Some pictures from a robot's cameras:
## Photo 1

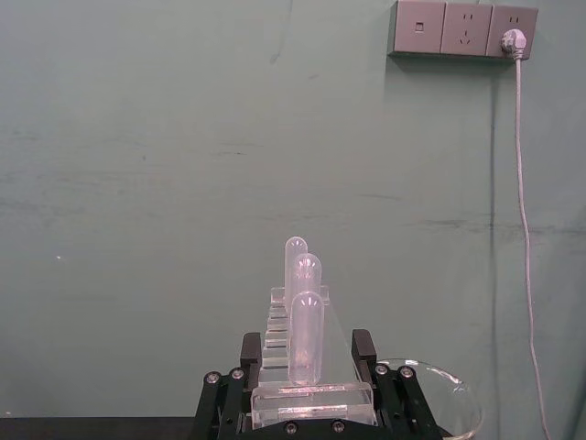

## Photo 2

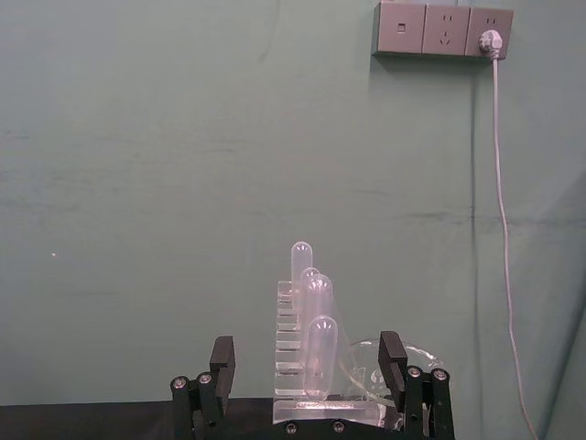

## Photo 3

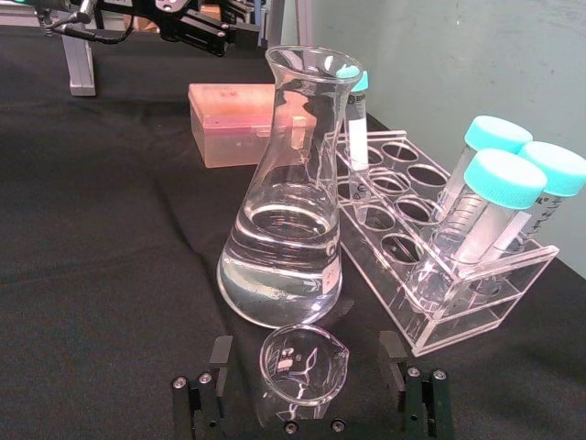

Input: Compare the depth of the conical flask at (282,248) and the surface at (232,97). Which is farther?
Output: the surface at (232,97)
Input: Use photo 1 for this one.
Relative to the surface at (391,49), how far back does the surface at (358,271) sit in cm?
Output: 10.4cm
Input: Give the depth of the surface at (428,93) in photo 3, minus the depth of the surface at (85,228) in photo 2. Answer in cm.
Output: 16.1cm
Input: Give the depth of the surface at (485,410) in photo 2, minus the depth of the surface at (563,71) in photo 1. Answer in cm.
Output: 23.6cm
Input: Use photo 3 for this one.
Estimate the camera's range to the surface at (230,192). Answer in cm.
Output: 33.0cm
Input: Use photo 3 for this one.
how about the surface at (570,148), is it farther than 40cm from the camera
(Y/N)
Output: Y
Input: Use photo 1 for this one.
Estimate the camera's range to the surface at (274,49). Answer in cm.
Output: 65.4cm
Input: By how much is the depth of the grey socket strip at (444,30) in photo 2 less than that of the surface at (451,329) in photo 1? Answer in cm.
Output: 13.9cm
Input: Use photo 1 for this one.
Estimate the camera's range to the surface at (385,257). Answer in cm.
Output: 74.8cm
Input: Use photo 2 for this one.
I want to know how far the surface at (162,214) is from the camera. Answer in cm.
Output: 72.8cm
